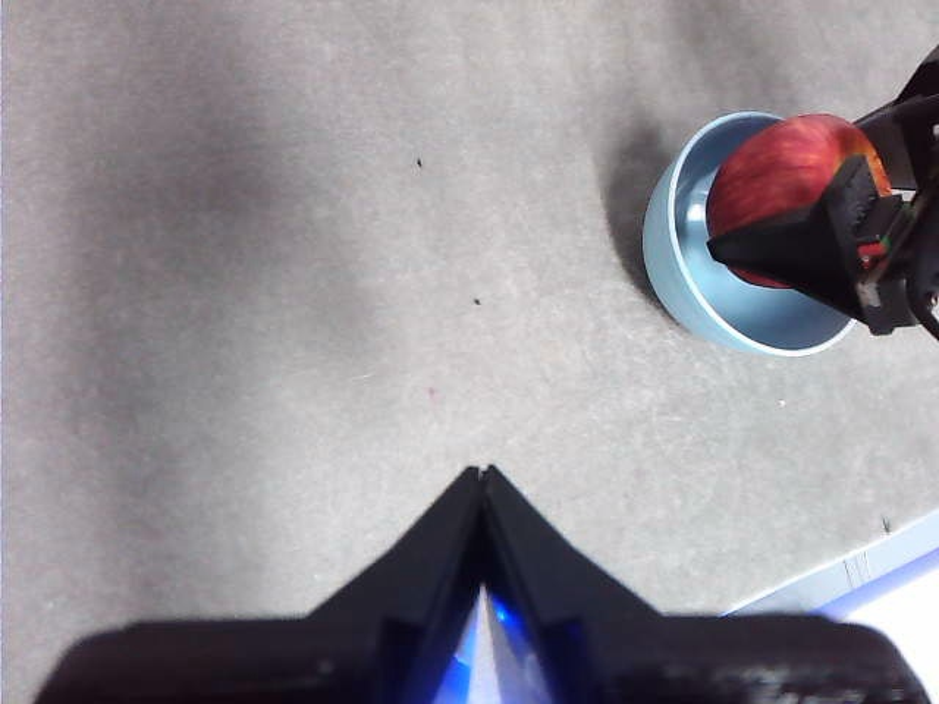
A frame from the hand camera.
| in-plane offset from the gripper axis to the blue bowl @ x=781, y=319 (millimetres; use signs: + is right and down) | +153, +33 |
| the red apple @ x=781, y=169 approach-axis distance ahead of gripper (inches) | 7.3 |
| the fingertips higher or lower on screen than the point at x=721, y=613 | higher |
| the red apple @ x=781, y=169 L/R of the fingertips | right |
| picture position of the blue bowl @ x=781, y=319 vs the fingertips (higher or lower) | higher |
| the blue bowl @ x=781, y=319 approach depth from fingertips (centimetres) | 22.2 |
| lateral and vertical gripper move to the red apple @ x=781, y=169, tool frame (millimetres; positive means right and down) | +125, -45 |
